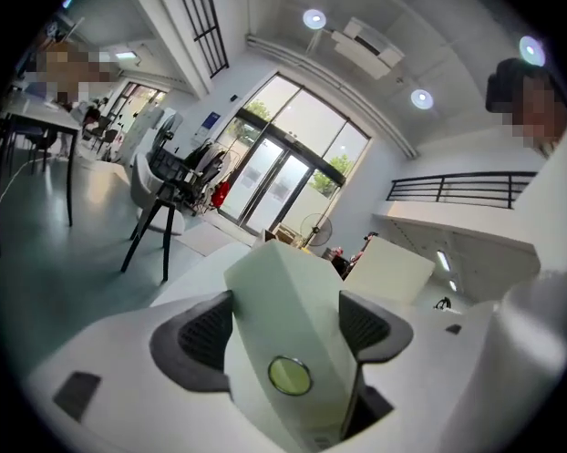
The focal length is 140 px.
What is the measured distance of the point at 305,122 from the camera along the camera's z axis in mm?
3172

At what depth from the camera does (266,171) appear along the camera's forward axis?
3.291 m

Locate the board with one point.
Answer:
(285, 313)

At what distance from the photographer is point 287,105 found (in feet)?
9.912

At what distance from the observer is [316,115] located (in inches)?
124.74

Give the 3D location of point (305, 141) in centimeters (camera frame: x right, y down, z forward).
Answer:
(58.6, -224.6, 325.8)

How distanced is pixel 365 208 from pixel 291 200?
2104 millimetres

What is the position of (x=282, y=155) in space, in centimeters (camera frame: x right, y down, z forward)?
(-3.8, -181.4, 325.8)

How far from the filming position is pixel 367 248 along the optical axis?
1.567 ft

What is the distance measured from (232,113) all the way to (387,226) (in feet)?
17.644

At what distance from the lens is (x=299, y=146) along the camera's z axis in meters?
3.221

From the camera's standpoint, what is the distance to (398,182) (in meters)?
3.197

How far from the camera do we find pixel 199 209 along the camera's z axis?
103.80 inches

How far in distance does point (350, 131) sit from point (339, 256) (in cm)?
360.9

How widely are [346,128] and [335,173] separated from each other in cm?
151.2
